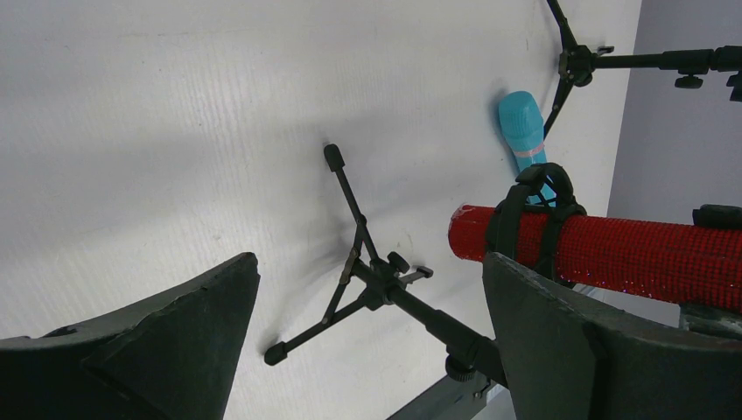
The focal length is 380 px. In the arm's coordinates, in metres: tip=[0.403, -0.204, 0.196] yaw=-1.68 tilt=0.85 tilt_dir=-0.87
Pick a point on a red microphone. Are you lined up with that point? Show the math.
Red microphone: at (671, 262)
Spot straight below the gripper: (231, 185)
Error right in the picture ≈ 0.124 m
Error up in the picture ≈ -0.013 m
Picture right, in the arm's axes = (cos(yaw), sin(yaw)) = (cos(-1.68), sin(-1.68)) = (-0.109, -0.994)
Picture up, in the arm's axes = (-sin(yaw), cos(yaw)) = (0.994, -0.109)
Move = error right × picture right + error up × picture up = 0.124 × (-0.109, -0.994) + (-0.013) × (0.994, -0.109) = (-0.026, -0.122) m
Goal = tip + move = (0.403, -0.204) + (-0.026, -0.122) = (0.377, -0.326) m
Distance to move = √((-0.026)² + (-0.122)²) = 0.125 m
Lined up (within 0.02 m)? 0.125 ≥ 0.02, so no
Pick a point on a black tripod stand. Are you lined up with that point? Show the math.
Black tripod stand: at (691, 61)
Spot straight below the gripper: (231, 185)
Error right in the picture ≈ 0.412 m
Error up in the picture ≈ 0.095 m
Picture right, in the arm's axes = (cos(yaw), sin(yaw)) = (cos(-1.68), sin(-1.68)) = (-0.109, -0.994)
Picture up, in the arm's axes = (-sin(yaw), cos(yaw)) = (0.994, -0.109)
Move = error right × picture right + error up × picture up = 0.412 × (-0.109, -0.994) + 0.095 × (0.994, -0.109) = (0.050, -0.420) m
Goal = tip + move = (0.403, -0.204) + (0.050, -0.420) = (0.453, -0.624) m
Distance to move = √(0.050² + (-0.420)²) = 0.423 m
Lined up (within 0.02 m)? 0.423 ≥ 0.02, so no
